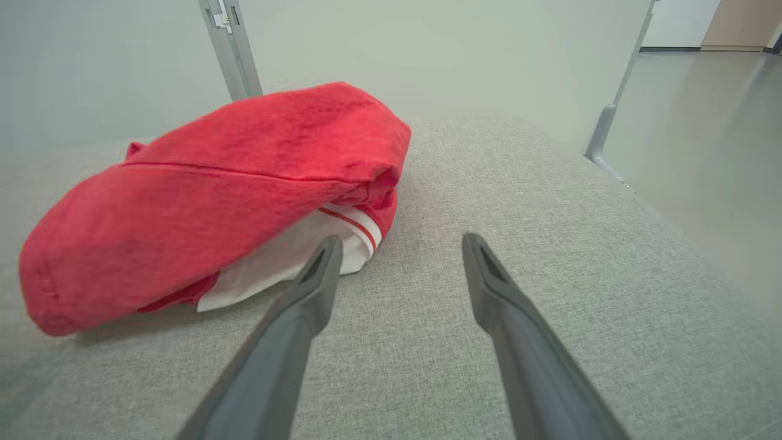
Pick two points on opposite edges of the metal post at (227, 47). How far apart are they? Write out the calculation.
Real span ≈ 7.7 cm
Endpoints: (214, 51), (248, 42)
Apparent span = sqrt((248 - 214)^2 + (51 - 42)^2) = 35 px
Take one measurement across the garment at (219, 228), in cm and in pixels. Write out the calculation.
Real span ≈ 10.8 cm
Endpoints: (192, 122), (239, 301)
Apparent span = sqrt((239 - 192)^2 + (301 - 122)^2) = 185 px
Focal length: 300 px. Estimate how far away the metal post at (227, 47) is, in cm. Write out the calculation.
Depth = focal length * real span / apparent span = 300 * 7.7 / 35 = 66.0 cm
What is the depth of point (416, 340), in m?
0.184
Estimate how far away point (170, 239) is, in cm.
15.2
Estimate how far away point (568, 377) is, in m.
0.059
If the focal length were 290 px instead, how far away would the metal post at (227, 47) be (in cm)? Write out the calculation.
Depth = focal length * real span / apparent span = 290 * 7.7 / 35 = 63.8 cm
